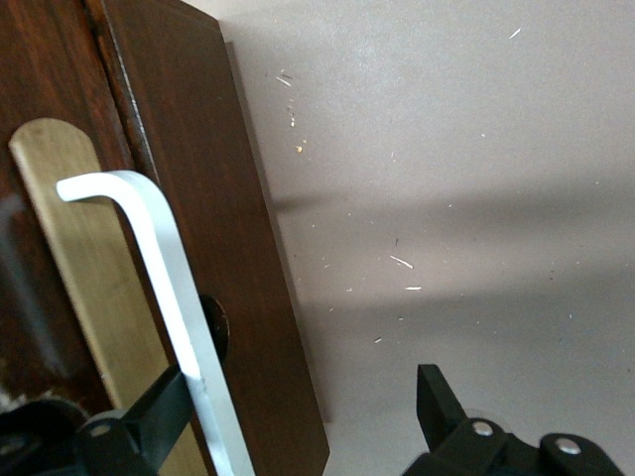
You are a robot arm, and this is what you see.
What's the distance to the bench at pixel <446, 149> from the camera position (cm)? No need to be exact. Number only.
24
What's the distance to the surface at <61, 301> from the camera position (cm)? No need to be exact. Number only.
12
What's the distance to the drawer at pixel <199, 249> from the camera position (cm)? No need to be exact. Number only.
19
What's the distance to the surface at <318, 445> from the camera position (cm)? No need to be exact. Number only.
30
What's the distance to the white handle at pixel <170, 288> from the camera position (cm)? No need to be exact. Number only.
13
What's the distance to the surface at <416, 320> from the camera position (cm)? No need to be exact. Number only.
28
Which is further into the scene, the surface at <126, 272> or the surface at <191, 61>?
surface at <191, 61>
